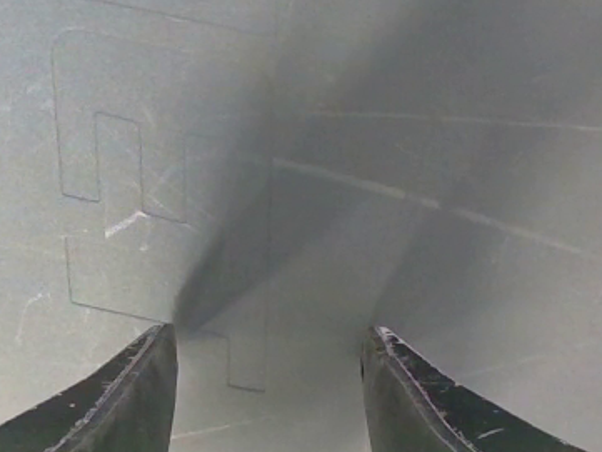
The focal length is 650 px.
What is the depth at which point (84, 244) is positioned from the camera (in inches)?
5.86

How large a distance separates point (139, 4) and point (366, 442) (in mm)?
113

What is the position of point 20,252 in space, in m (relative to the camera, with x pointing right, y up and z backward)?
(-0.066, -0.006, -0.150)

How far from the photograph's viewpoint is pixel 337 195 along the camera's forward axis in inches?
5.63

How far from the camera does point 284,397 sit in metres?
0.157

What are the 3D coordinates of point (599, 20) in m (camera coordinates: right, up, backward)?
(0.058, 0.040, -0.131)

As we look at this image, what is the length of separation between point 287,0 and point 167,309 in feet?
0.240

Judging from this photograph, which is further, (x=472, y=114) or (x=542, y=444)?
(x=472, y=114)

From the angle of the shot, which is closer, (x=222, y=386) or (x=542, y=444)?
(x=542, y=444)

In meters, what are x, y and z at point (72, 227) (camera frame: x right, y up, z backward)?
(-0.053, 0.000, -0.148)

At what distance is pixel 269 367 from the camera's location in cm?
15.5

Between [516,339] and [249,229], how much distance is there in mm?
66

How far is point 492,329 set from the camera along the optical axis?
0.490ft

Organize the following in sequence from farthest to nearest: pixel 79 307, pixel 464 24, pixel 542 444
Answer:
pixel 79 307 > pixel 464 24 > pixel 542 444

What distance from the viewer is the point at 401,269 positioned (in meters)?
0.147

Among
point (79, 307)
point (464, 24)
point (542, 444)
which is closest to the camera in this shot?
point (542, 444)

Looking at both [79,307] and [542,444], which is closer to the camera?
[542,444]

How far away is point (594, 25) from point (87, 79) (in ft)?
0.339

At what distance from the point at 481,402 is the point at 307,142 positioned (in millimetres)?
67

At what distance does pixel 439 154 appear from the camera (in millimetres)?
140

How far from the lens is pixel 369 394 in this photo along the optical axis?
14.2 centimetres

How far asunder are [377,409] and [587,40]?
0.276 feet

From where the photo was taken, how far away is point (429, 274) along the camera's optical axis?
0.481 feet
